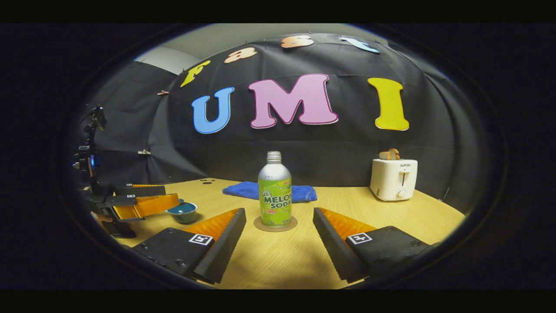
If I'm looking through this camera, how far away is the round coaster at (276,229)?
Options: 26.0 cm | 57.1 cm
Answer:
26.0 cm
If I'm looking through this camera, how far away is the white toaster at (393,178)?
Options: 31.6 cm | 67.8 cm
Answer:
31.6 cm
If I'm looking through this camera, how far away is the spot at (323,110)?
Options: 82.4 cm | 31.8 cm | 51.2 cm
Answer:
51.2 cm
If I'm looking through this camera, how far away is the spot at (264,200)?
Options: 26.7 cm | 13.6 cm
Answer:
26.7 cm
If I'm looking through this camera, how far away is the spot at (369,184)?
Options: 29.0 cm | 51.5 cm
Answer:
51.5 cm
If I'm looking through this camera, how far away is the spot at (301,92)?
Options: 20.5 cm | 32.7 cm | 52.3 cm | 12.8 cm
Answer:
52.3 cm
